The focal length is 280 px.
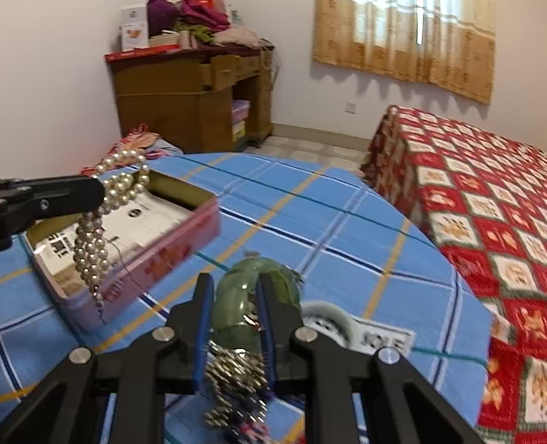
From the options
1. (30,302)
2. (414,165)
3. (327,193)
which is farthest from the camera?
(414,165)

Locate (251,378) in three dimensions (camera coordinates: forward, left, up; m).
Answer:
(0.170, 0.011, -0.110)

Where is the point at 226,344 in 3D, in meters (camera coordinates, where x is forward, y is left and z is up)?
(0.109, 0.019, -0.053)

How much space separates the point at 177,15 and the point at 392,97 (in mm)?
1650

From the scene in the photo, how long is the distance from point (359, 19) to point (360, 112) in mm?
760

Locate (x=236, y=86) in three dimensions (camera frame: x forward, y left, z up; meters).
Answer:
(1.773, 0.241, 0.964)

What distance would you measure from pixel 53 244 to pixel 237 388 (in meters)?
0.272

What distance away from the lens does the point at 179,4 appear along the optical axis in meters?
1.227

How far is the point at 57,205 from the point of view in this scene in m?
0.100

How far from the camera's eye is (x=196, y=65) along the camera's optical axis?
1.033 m

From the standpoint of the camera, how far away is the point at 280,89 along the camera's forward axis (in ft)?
6.884

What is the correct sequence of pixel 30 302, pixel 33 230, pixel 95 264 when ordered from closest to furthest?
pixel 95 264 → pixel 30 302 → pixel 33 230

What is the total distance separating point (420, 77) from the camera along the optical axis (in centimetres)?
163.5

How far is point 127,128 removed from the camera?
1.319 metres

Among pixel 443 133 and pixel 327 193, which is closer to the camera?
pixel 327 193

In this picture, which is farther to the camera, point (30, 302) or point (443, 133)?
point (443, 133)

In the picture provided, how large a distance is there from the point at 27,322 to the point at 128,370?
0.233 metres

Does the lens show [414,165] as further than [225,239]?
Yes

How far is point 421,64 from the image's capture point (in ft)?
5.159

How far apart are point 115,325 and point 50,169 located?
120.6cm

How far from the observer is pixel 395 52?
1.589 m

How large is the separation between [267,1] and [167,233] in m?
2.238

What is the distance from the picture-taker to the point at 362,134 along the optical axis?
7.003 ft
